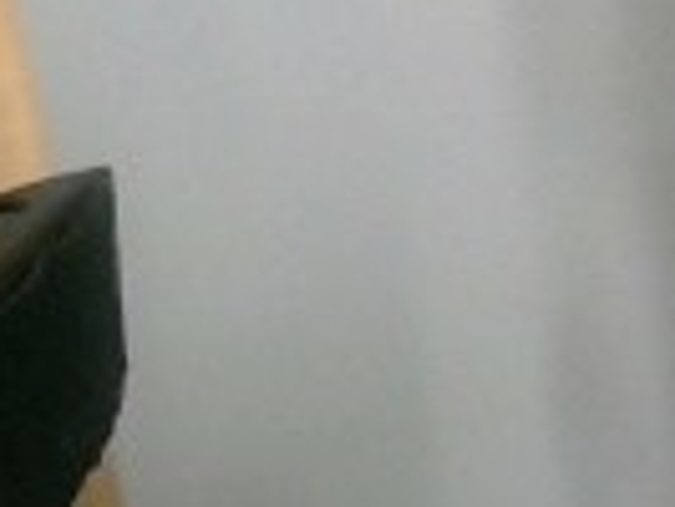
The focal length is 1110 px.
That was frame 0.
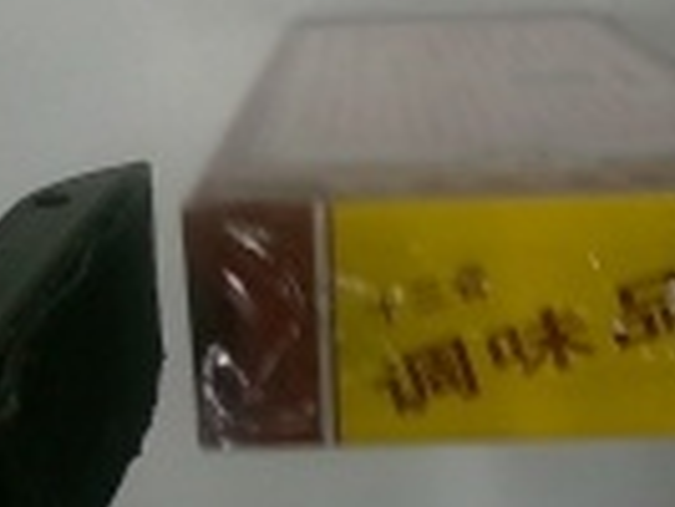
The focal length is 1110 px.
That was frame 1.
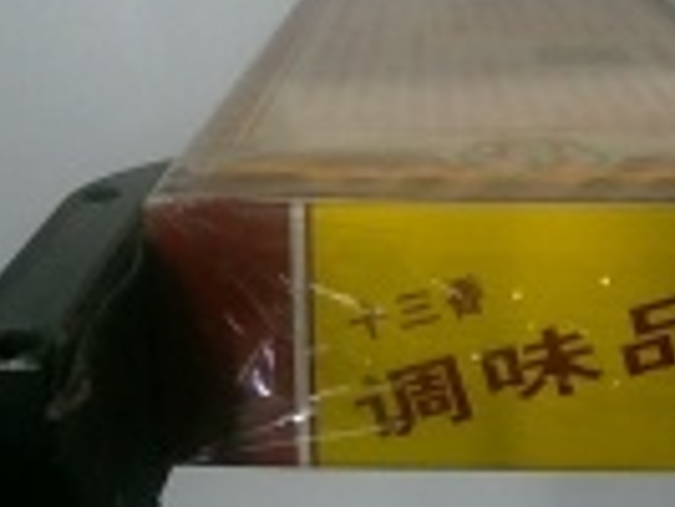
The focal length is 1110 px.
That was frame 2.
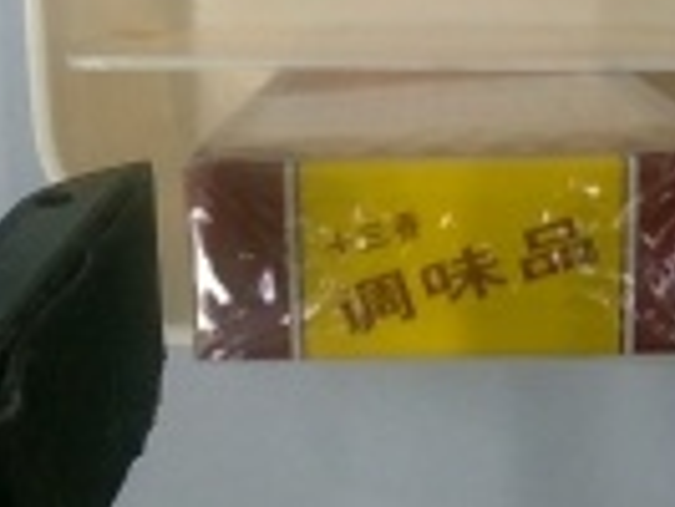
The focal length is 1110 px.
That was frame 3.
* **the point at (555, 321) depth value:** 11.8 cm.
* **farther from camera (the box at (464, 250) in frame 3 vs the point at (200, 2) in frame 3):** The point at (200, 2) in frame 3.
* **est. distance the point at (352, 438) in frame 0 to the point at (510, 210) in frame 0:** 6.5 cm.
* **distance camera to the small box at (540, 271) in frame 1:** 9.2 cm.
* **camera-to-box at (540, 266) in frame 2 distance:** 8.1 cm.
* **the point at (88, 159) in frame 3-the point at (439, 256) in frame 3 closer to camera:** The point at (439, 256) in frame 3.
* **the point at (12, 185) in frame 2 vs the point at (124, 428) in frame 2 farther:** The point at (12, 185) in frame 2.
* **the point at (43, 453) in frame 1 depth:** 7.8 cm.
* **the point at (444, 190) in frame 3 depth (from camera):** 11.5 cm.
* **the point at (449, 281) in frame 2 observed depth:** 8.2 cm.
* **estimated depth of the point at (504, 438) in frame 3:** 25.4 cm.
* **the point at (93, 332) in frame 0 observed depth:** 9.5 cm.
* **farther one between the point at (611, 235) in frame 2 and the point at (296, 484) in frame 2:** The point at (296, 484) in frame 2.
